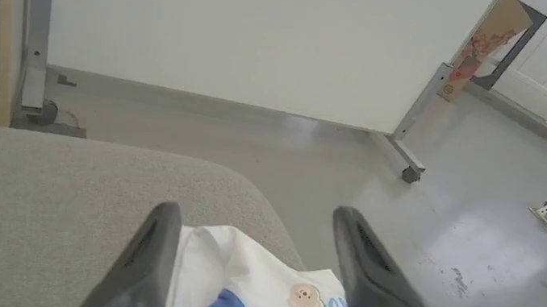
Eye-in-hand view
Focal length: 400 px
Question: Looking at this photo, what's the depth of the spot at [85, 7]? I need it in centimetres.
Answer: approx. 87.5 centimeters

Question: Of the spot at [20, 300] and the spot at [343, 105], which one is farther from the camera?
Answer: the spot at [343, 105]

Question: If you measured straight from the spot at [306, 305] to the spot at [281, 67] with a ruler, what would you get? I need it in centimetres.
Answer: approx. 93.6 centimeters

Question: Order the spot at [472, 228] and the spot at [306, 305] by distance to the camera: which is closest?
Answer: the spot at [306, 305]

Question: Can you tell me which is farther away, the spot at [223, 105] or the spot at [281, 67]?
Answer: the spot at [223, 105]

